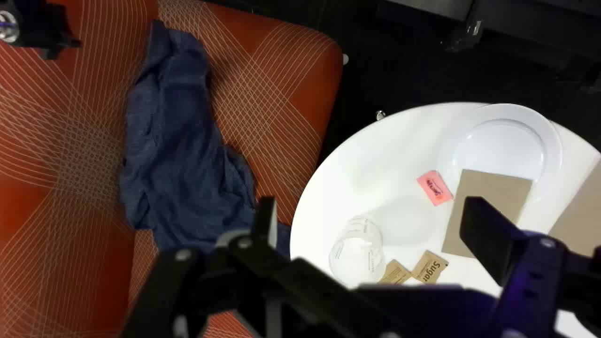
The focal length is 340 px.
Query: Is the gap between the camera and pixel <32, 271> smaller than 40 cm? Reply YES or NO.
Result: NO.
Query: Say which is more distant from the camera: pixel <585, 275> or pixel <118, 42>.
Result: Pixel <118, 42>.
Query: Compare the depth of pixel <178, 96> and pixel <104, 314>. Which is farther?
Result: Pixel <104, 314>.
